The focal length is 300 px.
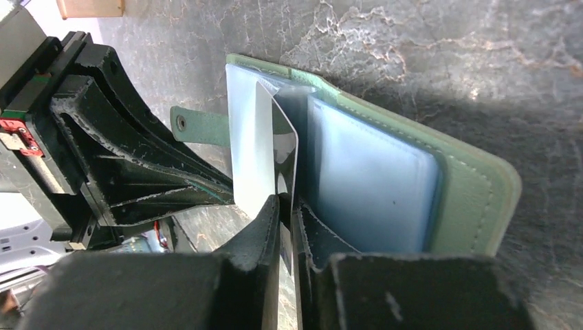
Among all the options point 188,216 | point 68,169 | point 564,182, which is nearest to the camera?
point 564,182

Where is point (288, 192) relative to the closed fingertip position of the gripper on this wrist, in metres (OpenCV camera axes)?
(0.001, -0.005, -0.022)

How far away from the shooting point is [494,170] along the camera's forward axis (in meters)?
0.074

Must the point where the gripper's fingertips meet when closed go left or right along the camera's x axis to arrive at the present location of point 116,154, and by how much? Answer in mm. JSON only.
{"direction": "left", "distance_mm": 83}

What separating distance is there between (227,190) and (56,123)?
0.327 feet

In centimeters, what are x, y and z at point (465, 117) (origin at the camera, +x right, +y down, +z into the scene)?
(4.8, -1.3, 8.0)

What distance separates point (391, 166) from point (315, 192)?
41mm

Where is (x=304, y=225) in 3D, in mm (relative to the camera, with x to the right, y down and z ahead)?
(5, 20, 101)

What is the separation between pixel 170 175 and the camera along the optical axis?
0.178 meters

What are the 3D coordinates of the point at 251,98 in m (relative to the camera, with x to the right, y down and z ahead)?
(-0.020, -0.035, 0.153)

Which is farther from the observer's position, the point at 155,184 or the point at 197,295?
the point at 155,184

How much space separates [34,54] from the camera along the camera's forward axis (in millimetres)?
130

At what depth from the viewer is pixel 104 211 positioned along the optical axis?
0.172 metres

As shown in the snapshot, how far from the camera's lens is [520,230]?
7.7cm

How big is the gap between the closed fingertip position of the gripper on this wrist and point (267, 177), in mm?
15

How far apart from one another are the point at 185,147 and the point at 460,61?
155 millimetres

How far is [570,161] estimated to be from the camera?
0.214ft

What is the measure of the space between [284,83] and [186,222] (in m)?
0.316

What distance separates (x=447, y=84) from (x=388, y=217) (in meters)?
0.043

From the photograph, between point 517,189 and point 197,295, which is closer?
point 197,295

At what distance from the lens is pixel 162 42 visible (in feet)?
0.899

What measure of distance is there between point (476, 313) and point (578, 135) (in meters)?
0.058

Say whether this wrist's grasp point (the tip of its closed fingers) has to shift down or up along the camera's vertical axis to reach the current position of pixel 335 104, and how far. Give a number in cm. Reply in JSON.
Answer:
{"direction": "up", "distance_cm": 4.0}

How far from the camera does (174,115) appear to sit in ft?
0.542

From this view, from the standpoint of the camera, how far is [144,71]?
0.359 meters

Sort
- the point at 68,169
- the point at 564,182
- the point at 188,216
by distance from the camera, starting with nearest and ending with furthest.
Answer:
the point at 564,182 < the point at 68,169 < the point at 188,216

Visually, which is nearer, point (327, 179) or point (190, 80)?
point (327, 179)
